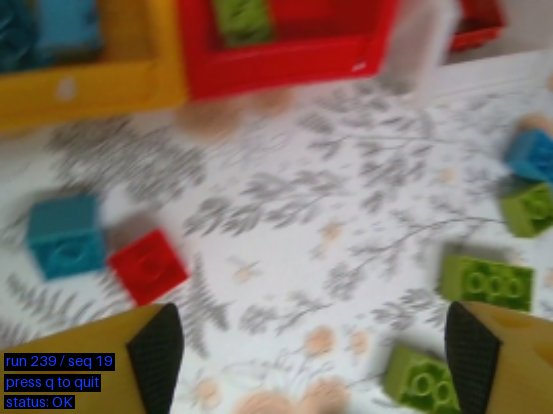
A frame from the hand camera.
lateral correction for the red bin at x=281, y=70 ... Left
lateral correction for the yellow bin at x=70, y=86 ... 115 mm left
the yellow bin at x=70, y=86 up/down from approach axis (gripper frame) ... 23 mm up
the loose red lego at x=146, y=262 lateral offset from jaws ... 86 mm left
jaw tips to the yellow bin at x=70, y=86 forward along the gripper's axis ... 125 mm
